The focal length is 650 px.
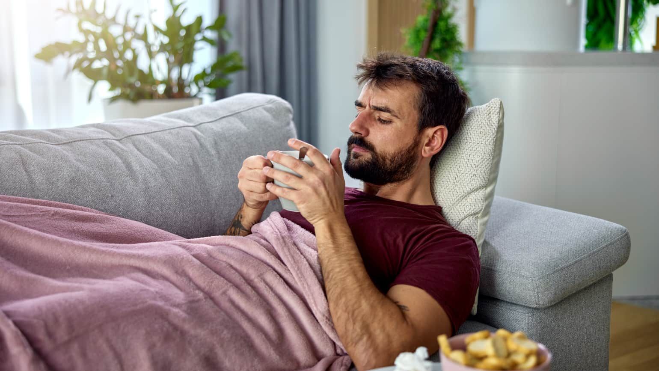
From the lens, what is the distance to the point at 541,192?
2836 millimetres

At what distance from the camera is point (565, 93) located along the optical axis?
2744 mm

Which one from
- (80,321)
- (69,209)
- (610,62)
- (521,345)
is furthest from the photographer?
(610,62)

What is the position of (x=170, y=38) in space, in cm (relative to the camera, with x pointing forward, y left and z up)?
(292, 72, 66)

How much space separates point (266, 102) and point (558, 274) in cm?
104

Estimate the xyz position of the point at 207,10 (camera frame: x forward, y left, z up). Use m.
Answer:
(3.53, 0.67, 0.96)

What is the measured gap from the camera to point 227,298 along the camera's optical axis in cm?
121

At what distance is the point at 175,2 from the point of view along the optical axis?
350 centimetres

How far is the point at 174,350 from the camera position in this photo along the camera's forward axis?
3.59 feet

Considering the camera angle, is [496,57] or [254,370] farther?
[496,57]

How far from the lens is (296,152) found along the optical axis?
1.35 meters

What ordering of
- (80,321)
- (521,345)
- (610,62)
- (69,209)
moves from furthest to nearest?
(610,62) → (69,209) → (80,321) → (521,345)

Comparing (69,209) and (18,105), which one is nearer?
(69,209)

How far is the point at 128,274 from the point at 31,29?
2.16 metres

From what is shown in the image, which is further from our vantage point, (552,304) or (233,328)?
(552,304)

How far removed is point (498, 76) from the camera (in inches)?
115

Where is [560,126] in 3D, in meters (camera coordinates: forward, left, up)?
(2.76, -0.98, 0.25)

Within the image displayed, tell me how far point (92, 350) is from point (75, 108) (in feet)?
7.73

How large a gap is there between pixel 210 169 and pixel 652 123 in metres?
1.96

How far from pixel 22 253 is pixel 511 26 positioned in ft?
9.26

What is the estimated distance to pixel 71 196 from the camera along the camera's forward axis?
1463 millimetres

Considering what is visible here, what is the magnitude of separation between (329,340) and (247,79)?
258 cm

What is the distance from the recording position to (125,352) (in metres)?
1.06
